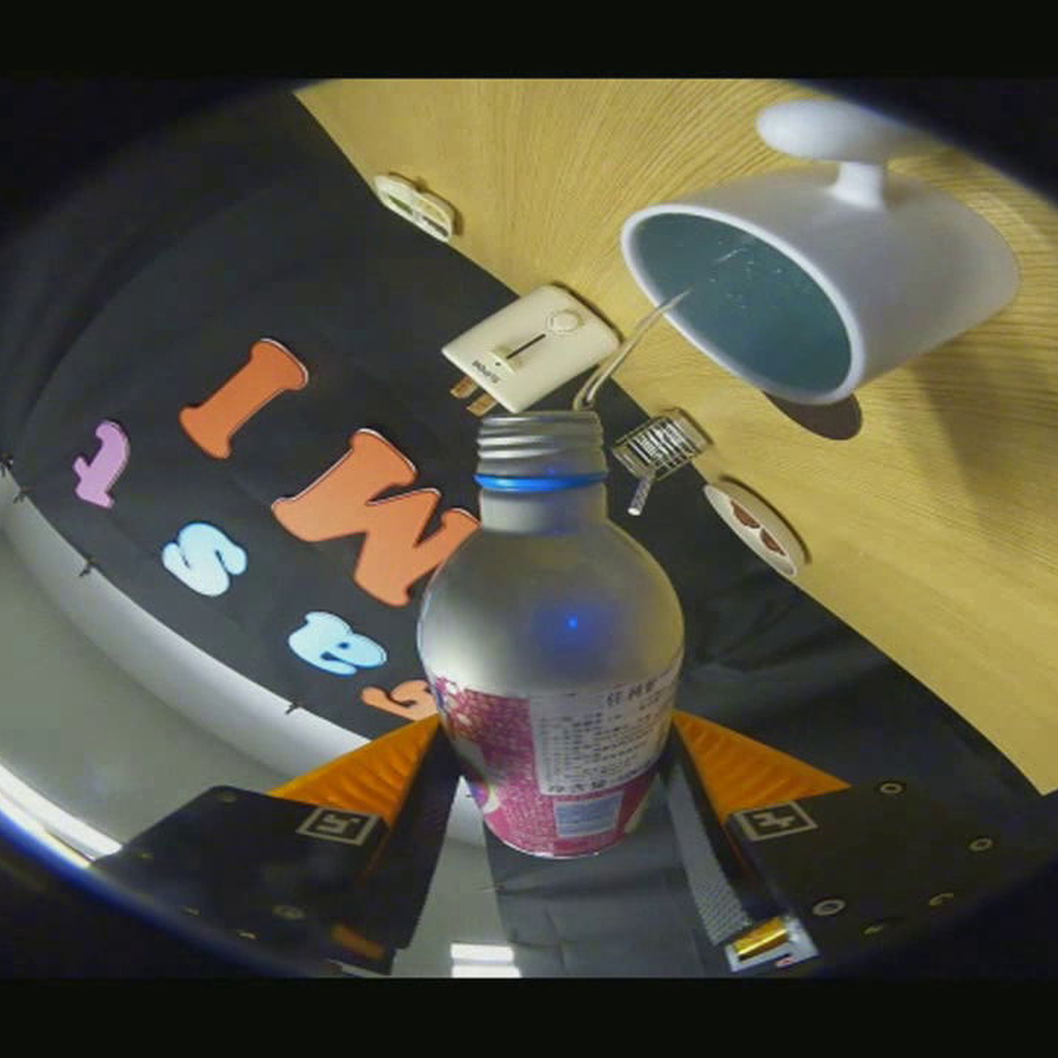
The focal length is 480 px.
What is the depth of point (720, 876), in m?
0.06
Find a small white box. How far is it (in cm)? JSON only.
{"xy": [531, 348], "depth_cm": 45.8}
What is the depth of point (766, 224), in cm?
6.5
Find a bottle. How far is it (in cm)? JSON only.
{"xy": [553, 647], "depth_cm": 9.6}
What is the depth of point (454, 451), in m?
0.89
